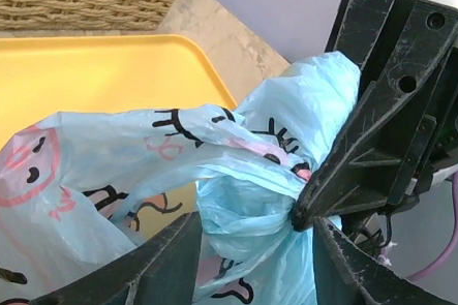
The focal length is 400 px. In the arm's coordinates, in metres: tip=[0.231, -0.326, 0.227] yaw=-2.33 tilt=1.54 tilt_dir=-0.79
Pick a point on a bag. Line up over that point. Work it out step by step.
Bag: pixel (58, 205)
Going straight down, the gripper lands at: (252, 225)
Offset right in the image: about -0.062 m
Offset up in the image: about -0.004 m
Image right, in the arm's axes = (cos(yaw), sin(yaw)) = (cos(-2.33), sin(-2.33)) = (-0.688, -0.725)
Image up, in the arm's axes = (-sin(yaw), cos(yaw)) = (0.725, -0.688)
Move = offset right * image right + offset up * image up = -0.062 * (-0.688, -0.725) + (-0.004) * (0.725, -0.688) = (0.040, 0.048) m
Goal = tip + move = (0.231, -0.326) + (0.040, 0.048) = (0.271, -0.278) m
Length of the move = sqrt(0.040^2 + 0.048^2) = 0.062 m
Lined up to begin with (within 0.02 m)? 0.062 >= 0.02, so no
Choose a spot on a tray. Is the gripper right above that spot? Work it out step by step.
Tray: pixel (3, 84)
Going straight down, the gripper lands at: (252, 225)
Offset right in the image: about -0.122 m
Offset up in the image: about 0.191 m
Image right, in the arm's axes = (cos(yaw), sin(yaw)) = (cos(-2.33), sin(-2.33)) = (-0.688, -0.725)
Image up, in the arm's axes = (-sin(yaw), cos(yaw)) = (0.725, -0.688)
Move = offset right * image right + offset up * image up = -0.122 * (-0.688, -0.725) + 0.191 * (0.725, -0.688) = (0.222, -0.043) m
Goal = tip + move = (0.231, -0.326) + (0.222, -0.043) = (0.453, -0.369) m
Length of the move = sqrt(0.222^2 + (-0.043)^2) = 0.226 m
Lined up (within 0.02 m)? 0.226 >= 0.02, so no
